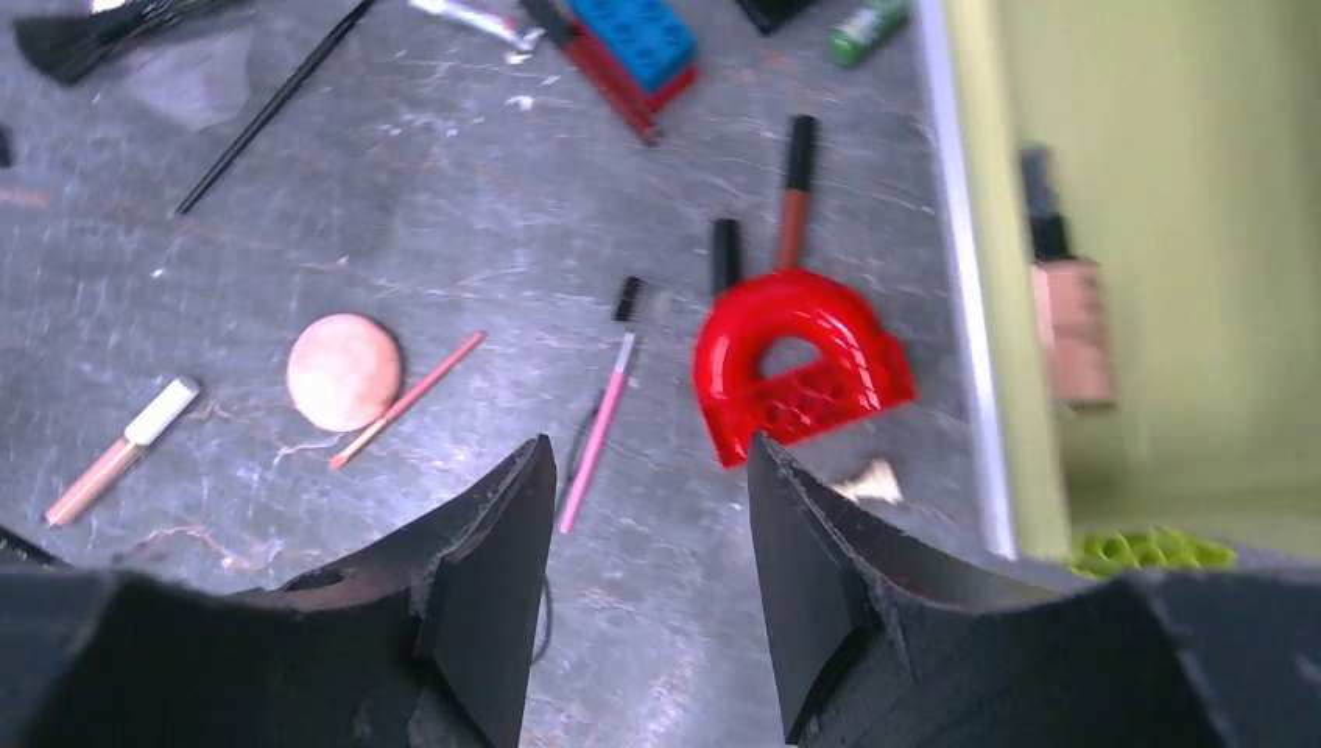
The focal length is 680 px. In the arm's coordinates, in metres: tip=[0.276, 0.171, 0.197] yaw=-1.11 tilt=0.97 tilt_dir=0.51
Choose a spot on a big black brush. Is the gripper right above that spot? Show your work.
Big black brush: at (70, 42)
Where the gripper would land: (681, 442)
Offset right in the picture: about -0.327 m
Offset up in the picture: about 0.214 m
Picture right, in the arm's axes = (cos(yaw), sin(yaw)) = (cos(-1.11), sin(-1.11)) = (0.445, -0.896)
Picture up, in the arm's axes = (-sin(yaw), cos(yaw)) = (0.896, 0.445)
Move = offset right * picture right + offset up * picture up = -0.327 * (0.445, -0.896) + 0.214 * (0.896, 0.445) = (0.046, 0.388) m
Goal = tip + move = (0.276, 0.171) + (0.046, 0.388) = (0.322, 0.559) m
Length of the move = sqrt(0.046^2 + 0.388^2) = 0.391 m
Lined up (within 0.02 m)? 0.391 >= 0.02, so no
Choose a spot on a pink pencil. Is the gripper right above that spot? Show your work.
Pink pencil: at (594, 448)
Where the gripper would land: (681, 442)
Offset right in the picture: about -0.043 m
Offset up in the picture: about -0.003 m
Picture right, in the arm's axes = (cos(yaw), sin(yaw)) = (cos(-1.11), sin(-1.11)) = (0.445, -0.896)
Picture up, in the arm's axes = (-sin(yaw), cos(yaw)) = (0.896, 0.445)
Move = offset right * picture right + offset up * picture up = -0.043 * (0.445, -0.896) + (-0.003) * (0.896, 0.445) = (-0.022, 0.037) m
Goal = tip + move = (0.276, 0.171) + (-0.022, 0.037) = (0.254, 0.208) m
Length of the move = sqrt((-0.022)^2 + 0.037^2) = 0.043 m
Lined up (within 0.02 m)? 0.043 >= 0.02, so no
